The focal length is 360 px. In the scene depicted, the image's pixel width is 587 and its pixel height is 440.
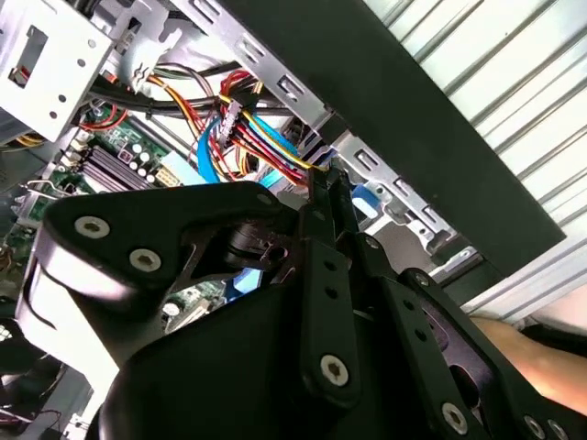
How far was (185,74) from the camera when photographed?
288 mm

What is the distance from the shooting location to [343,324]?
0.252ft

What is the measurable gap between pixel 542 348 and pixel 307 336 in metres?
0.50

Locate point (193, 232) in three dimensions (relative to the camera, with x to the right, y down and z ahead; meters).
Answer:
(-0.025, 0.003, 0.091)

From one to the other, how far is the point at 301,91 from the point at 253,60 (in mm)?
23

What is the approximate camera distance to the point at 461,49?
0.29 m

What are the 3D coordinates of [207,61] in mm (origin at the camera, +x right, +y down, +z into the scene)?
(-71, -131, 301)

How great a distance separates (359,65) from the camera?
0.14 m

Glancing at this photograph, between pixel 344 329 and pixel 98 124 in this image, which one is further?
pixel 98 124

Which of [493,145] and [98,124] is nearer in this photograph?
[98,124]

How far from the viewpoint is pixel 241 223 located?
0.10m

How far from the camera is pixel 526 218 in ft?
0.57

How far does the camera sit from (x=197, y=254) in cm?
9.8

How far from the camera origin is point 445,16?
0.28m

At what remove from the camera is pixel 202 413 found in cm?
5.5

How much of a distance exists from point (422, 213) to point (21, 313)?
0.532 feet

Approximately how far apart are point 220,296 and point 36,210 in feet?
0.68

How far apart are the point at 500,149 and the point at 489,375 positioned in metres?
0.31

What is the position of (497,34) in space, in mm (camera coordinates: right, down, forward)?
(166, -149, 289)

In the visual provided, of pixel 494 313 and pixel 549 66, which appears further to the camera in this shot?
pixel 494 313

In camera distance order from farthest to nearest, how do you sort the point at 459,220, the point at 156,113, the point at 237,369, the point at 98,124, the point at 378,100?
1. the point at 98,124
2. the point at 156,113
3. the point at 459,220
4. the point at 378,100
5. the point at 237,369

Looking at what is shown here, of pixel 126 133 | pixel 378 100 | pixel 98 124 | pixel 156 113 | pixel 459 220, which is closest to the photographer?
pixel 378 100

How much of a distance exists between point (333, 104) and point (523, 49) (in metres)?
0.24
